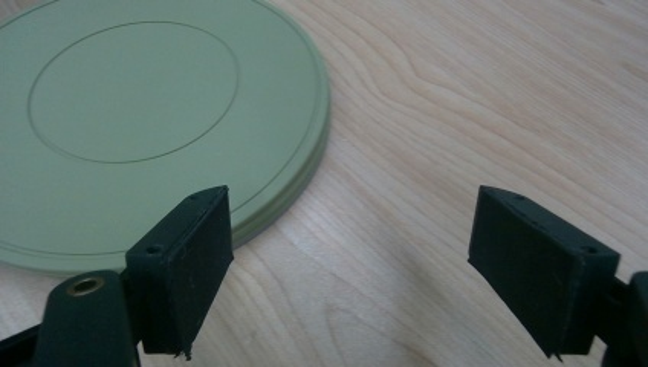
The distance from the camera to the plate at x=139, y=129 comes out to 0.133 m.
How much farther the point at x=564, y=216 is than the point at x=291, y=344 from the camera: 0.031 m.
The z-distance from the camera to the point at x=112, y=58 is 0.144 m.
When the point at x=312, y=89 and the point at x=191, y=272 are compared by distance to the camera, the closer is the point at x=191, y=272.
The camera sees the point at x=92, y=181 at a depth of 0.121 m.
